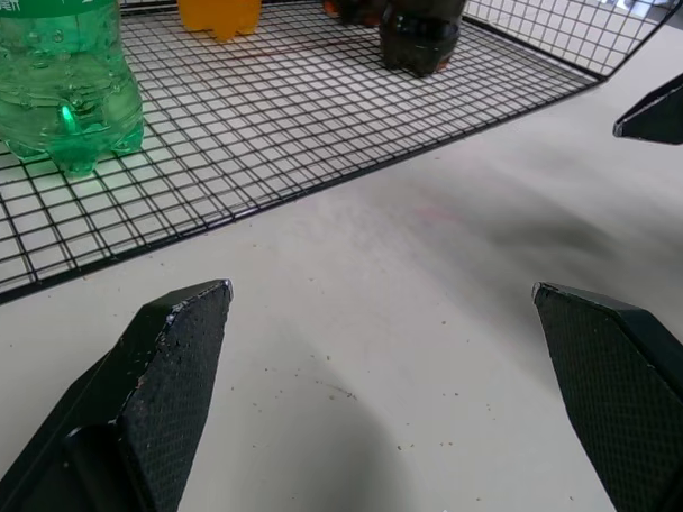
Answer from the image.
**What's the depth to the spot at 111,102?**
193 mm

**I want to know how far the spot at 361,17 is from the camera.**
384 mm

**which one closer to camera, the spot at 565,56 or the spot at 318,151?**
The spot at 318,151

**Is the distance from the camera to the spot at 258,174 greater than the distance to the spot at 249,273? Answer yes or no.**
Yes

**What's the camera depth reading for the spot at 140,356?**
66 mm

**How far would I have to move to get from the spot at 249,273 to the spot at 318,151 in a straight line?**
97 mm

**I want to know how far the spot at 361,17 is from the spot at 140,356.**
392 mm

